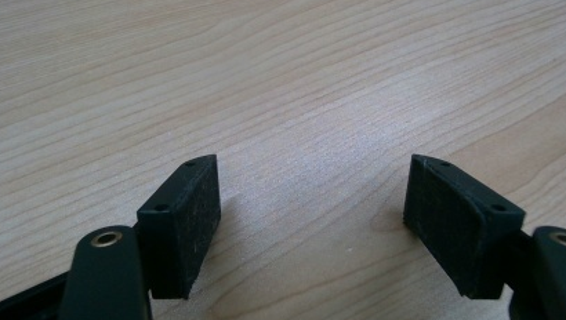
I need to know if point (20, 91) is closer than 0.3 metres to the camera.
yep
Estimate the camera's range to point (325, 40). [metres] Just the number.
0.153
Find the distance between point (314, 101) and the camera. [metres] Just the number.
0.134
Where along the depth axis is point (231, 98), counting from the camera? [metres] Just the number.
0.136
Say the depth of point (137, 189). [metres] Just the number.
0.114
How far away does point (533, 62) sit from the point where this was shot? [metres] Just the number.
0.143
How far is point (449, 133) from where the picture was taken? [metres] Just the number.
0.124
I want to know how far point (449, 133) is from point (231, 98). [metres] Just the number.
0.095
